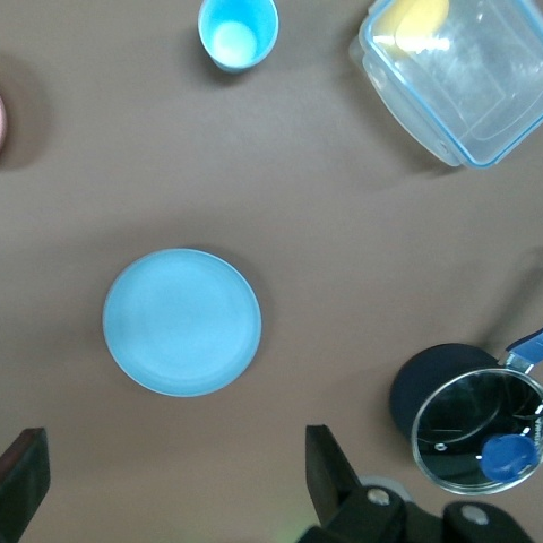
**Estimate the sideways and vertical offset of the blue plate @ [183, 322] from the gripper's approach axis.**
left by 1.7 cm / down by 5.4 cm

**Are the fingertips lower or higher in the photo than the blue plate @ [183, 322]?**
lower

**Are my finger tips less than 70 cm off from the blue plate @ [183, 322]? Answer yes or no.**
yes

